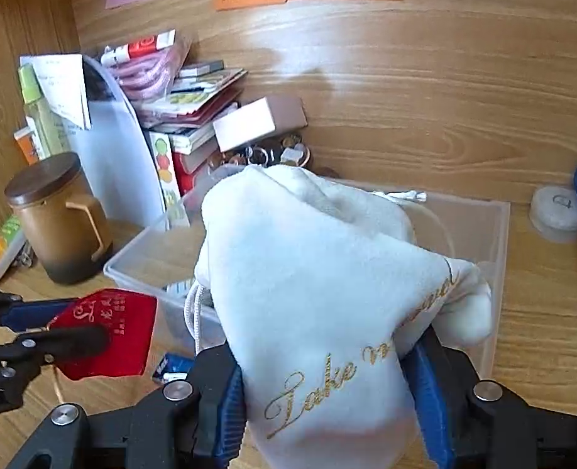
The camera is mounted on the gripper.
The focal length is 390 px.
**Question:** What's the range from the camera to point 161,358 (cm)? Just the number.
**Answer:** 28.4

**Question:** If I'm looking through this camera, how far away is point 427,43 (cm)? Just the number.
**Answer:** 32.2

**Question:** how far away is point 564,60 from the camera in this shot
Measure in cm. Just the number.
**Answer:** 26.7

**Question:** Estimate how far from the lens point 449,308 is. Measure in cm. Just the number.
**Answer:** 10.5

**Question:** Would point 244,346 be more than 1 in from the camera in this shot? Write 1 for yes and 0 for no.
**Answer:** 1

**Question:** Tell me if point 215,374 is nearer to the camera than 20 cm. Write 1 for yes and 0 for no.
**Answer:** 1

